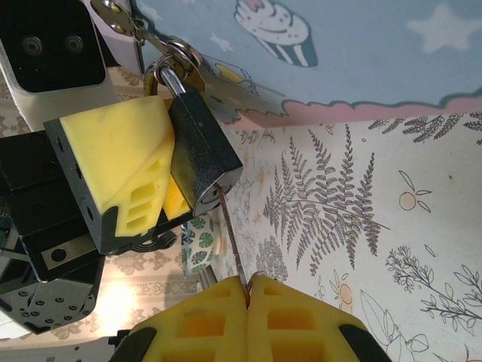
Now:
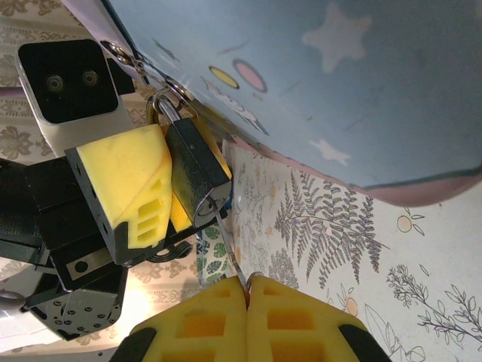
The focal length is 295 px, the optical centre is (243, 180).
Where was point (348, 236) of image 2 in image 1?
[343, 218]
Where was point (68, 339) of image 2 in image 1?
[37, 333]
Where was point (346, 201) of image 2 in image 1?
[342, 181]
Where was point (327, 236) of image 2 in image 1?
[320, 220]
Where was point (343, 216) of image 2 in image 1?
[338, 197]
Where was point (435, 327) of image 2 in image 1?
[441, 313]
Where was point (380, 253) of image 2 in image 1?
[379, 235]
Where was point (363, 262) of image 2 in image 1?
[359, 245]
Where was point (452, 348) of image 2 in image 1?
[461, 335]
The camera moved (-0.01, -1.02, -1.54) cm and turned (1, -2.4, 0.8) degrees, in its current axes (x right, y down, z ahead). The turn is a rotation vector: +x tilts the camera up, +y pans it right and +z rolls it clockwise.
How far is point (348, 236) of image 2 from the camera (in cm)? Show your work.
Match in image 1: (343, 218)
Lens distortion: small
Without the rotation = (343, 218) rotated by (-1, 2.4, -0.8) degrees = (358, 222)
Disparity in y = 222 - 236 = -14 px
Pixels from centre = 222 - 180 = 42 px
Depth = (focal length * move down - pixels from centre * move ahead) / disparity = (295 * (-1.02) - 42 * (-1.54)) / (-14) = (-300.9 - (-64.68)) / (-14) = -236.22 / (-14) = 16.9 cm
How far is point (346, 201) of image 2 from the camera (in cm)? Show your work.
Match in image 1: (342, 181)
Lens distortion: small
Without the rotation = (342, 181) rotated by (-1, 2.4, -0.8) degrees = (356, 185)
Disparity in y = 185 - 201 = -16 px
Pixels from centre = 185 - 180 = 5 px
Depth = (focal length * move down - pixels from centre * move ahead) / disparity = (295 * (-1.02) - 5 * (-1.54)) / (-16) = (-300.9 - (-7.7)) / (-16) = -293.2 / (-16) = 18.3 cm
